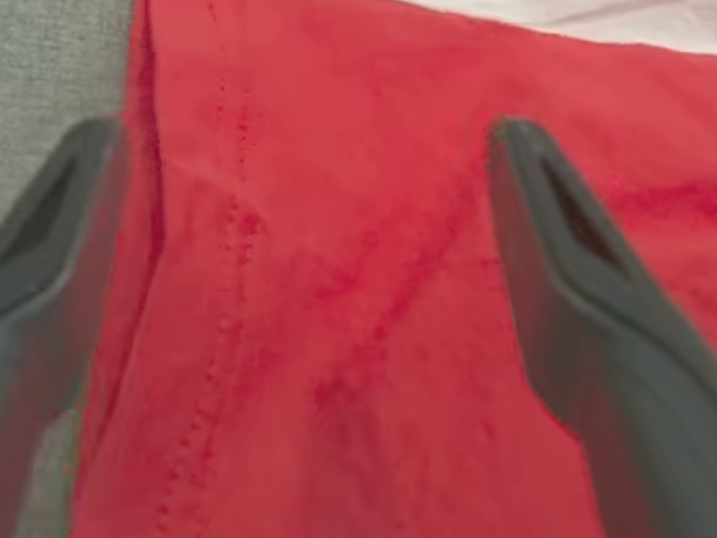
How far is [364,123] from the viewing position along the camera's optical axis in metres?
0.171

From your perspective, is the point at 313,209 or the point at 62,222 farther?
the point at 313,209

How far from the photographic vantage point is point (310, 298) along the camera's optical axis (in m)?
0.149

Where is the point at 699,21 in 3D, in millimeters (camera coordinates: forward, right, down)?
(210, 78, -57)

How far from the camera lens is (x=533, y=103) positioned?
187mm

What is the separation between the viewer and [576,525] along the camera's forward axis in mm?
150

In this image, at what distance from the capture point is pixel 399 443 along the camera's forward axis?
0.474ft

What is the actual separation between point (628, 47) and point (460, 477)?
10.8 centimetres

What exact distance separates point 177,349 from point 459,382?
0.046 metres

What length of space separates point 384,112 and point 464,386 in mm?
54

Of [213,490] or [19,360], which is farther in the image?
[213,490]

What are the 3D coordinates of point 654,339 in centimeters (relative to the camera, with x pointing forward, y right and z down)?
(8.1, 2.4, 0.6)

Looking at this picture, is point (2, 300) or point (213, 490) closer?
point (2, 300)

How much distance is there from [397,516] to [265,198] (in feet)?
0.172

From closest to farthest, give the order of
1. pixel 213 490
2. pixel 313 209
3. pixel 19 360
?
1. pixel 19 360
2. pixel 213 490
3. pixel 313 209

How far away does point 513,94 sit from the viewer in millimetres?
186

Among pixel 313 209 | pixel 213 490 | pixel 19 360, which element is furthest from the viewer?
pixel 313 209

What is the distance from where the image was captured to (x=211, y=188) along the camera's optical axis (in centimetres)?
14.5

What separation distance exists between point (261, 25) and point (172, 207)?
0.051 meters

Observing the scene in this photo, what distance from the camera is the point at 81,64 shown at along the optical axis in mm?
168

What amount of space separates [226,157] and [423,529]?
0.065 m

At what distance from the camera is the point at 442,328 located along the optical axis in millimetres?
155

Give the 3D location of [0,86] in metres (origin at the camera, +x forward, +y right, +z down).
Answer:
(0.160, -0.066, -0.033)
